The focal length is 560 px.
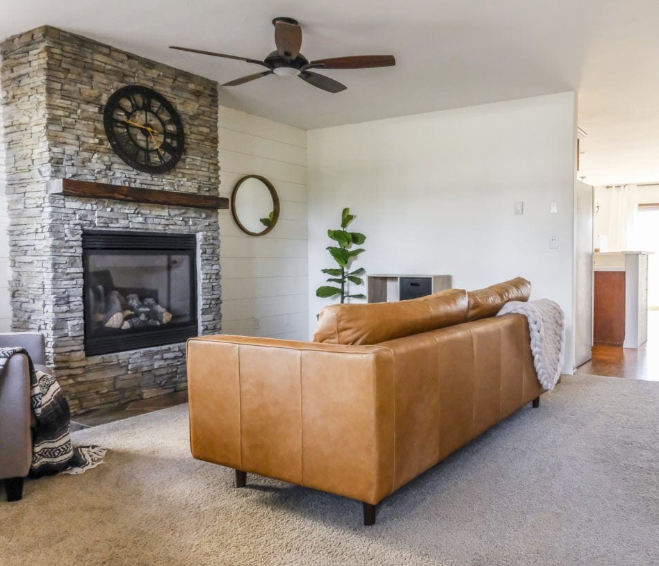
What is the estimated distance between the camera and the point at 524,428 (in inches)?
126

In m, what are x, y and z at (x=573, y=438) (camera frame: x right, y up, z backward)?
(1.32, -0.85, -3.03)

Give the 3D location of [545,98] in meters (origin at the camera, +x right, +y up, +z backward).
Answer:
(1.86, 1.59, -4.82)

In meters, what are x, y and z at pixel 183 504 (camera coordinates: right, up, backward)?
(-0.59, -0.89, -2.21)

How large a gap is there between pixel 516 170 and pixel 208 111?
8.95 feet

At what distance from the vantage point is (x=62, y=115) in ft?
11.4

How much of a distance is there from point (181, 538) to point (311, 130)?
16.6ft

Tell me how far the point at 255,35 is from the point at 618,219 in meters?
9.06

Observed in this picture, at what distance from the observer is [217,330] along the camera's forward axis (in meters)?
4.60

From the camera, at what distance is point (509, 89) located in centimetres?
470

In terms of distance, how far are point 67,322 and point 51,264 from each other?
0.38m

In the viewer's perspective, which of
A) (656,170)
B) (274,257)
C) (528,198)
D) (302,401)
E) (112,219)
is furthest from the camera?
(656,170)

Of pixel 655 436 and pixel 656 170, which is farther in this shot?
pixel 656 170

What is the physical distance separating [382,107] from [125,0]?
2731 millimetres

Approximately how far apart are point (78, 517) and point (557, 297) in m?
4.09

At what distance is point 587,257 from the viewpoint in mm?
5253

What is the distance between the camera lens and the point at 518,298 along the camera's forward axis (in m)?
3.47

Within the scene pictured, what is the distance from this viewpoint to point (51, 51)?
3419 millimetres

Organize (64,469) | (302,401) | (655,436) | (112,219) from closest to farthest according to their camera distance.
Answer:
1. (302,401)
2. (64,469)
3. (655,436)
4. (112,219)

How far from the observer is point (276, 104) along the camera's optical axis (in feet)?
16.9

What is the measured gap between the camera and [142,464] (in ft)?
8.68

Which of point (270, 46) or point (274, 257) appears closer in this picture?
point (270, 46)

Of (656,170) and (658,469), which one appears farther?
(656,170)
